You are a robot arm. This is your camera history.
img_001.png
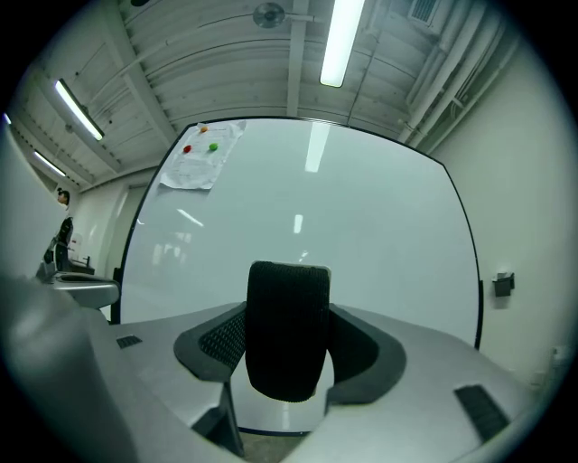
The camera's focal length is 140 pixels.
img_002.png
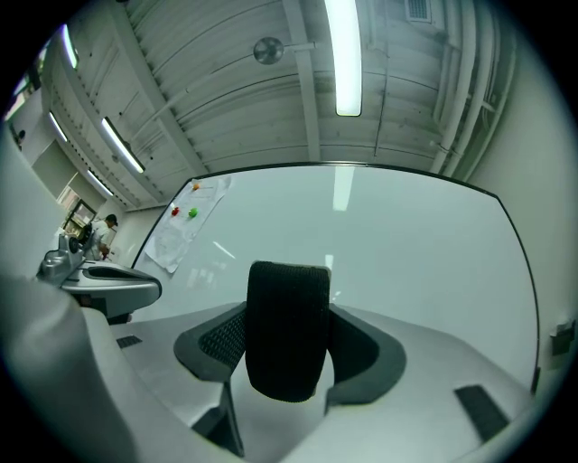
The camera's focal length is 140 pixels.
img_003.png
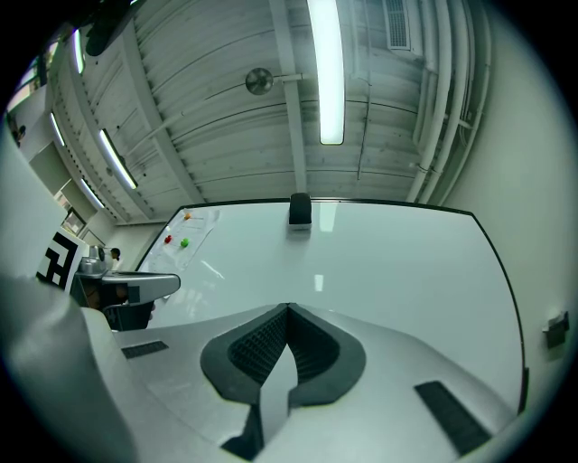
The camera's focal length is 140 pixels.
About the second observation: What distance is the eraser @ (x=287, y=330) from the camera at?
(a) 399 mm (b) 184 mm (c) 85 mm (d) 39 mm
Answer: c
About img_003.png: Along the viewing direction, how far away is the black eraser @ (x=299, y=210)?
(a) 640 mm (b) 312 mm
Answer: b
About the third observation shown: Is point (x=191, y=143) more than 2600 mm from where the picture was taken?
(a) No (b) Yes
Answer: a
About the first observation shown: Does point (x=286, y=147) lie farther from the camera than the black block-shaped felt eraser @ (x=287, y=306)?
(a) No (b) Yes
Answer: b
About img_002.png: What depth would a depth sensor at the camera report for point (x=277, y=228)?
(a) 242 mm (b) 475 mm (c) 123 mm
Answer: a
